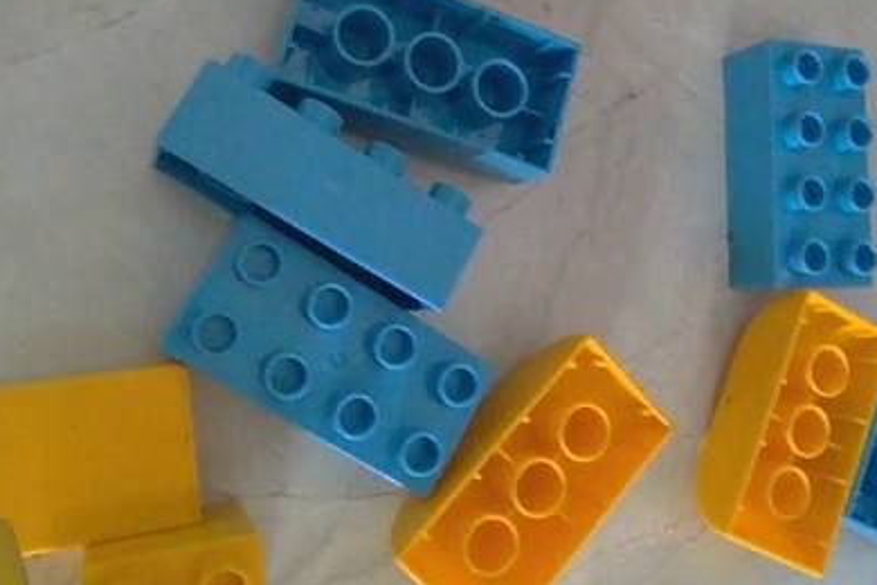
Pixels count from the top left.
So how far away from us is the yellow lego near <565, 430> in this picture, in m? Estimated at 0.198 meters.
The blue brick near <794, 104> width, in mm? About 36 millimeters.
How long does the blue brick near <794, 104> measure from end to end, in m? 0.062 meters.
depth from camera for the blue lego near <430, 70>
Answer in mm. It's roughly 195 millimeters from the lens.
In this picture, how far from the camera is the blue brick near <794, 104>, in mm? Depth: 225 millimeters.
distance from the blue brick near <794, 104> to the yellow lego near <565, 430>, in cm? I get 10.3 centimeters.
